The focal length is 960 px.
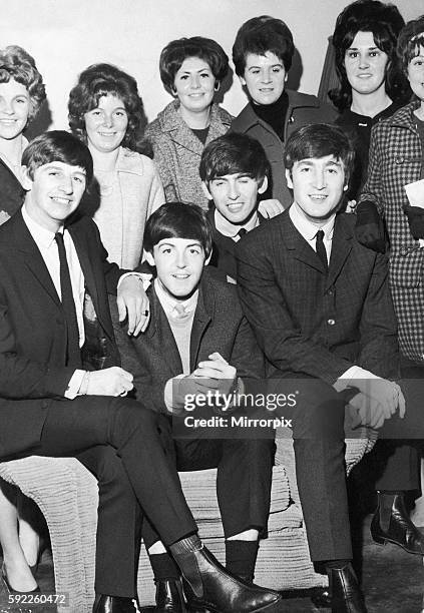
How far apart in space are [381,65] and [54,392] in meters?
1.87

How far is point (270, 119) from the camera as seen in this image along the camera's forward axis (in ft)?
12.6

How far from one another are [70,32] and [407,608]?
258 centimetres

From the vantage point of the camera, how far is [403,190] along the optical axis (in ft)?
10.7

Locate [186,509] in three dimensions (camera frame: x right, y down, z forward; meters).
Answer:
(-0.07, 0.56, 2.65)

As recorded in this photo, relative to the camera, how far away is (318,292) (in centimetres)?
317

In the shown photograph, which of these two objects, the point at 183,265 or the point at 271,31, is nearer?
the point at 183,265

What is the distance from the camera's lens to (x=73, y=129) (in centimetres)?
361

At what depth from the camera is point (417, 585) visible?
304cm

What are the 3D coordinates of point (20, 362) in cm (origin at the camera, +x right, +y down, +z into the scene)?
(-55, 16, 275)

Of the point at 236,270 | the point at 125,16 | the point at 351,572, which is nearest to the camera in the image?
the point at 351,572

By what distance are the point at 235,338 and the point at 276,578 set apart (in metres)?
0.77

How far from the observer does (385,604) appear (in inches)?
114

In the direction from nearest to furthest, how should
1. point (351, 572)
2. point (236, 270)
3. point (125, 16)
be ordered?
1. point (351, 572)
2. point (236, 270)
3. point (125, 16)

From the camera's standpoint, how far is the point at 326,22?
422cm

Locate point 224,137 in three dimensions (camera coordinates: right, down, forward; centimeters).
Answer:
(4, -62, 349)

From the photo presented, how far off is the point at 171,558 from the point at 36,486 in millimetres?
438

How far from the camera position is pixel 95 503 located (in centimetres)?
276

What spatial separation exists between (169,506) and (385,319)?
1.05 metres

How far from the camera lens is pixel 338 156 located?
3.17m

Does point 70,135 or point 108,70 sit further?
point 108,70

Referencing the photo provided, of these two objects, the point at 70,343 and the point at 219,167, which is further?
the point at 219,167

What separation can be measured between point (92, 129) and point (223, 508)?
4.98 feet
